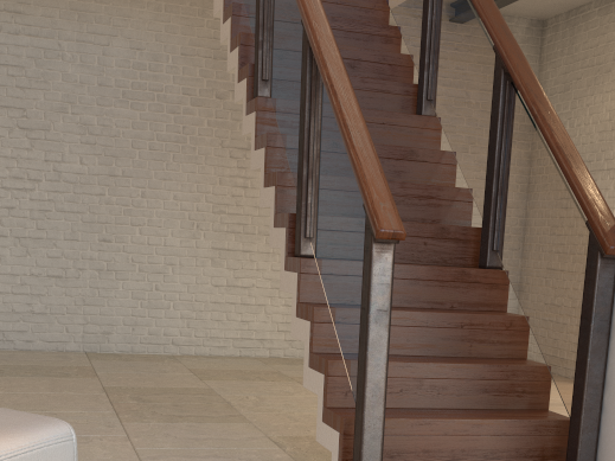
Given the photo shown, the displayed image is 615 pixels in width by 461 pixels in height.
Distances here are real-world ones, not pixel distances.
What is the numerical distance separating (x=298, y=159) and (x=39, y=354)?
4409mm

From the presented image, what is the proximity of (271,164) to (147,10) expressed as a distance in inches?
157

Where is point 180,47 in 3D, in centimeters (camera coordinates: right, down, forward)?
(-98, -138, 900)

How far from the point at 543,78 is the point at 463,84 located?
14.8 feet

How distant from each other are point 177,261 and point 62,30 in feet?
6.20

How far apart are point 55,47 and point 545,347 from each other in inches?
220

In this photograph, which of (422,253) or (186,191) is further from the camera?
(186,191)

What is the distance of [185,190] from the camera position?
354 inches

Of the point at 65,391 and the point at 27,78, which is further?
the point at 27,78

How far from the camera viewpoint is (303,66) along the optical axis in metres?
4.72

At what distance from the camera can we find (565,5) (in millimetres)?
9217

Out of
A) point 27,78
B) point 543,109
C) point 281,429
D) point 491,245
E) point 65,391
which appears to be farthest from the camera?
point 27,78

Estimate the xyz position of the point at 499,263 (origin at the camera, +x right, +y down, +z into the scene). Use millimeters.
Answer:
(893, 143, 4901)

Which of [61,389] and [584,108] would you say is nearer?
[61,389]

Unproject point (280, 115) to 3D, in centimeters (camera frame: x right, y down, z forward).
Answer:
(-12, -52, 528)

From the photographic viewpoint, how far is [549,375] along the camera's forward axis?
435cm

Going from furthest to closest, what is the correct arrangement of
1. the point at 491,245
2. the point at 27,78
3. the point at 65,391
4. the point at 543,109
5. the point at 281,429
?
the point at 27,78, the point at 65,391, the point at 281,429, the point at 491,245, the point at 543,109

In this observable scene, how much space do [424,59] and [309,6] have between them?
49.7 inches

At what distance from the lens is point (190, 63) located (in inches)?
355

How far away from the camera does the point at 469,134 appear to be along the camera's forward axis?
209 inches

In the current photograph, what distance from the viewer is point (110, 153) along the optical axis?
8848 millimetres

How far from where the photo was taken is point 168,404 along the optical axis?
6.21m

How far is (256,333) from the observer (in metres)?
9.14
